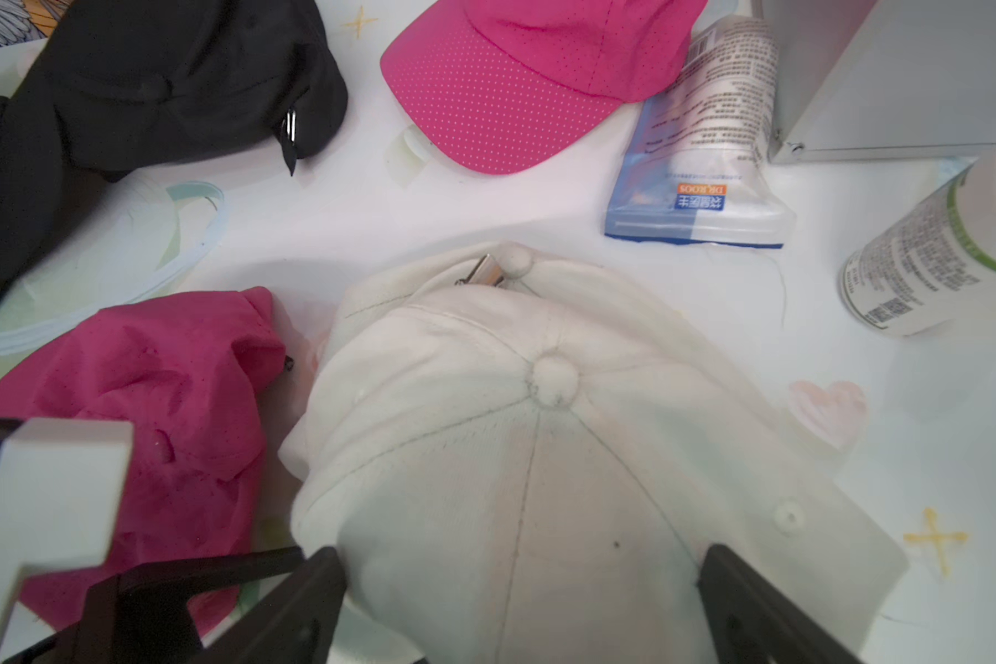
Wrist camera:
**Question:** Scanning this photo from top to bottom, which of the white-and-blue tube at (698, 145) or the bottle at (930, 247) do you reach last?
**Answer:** the bottle

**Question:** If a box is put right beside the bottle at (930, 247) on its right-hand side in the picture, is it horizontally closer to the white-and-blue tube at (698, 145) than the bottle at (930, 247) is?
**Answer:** no

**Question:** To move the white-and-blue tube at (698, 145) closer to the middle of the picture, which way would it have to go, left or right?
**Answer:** left

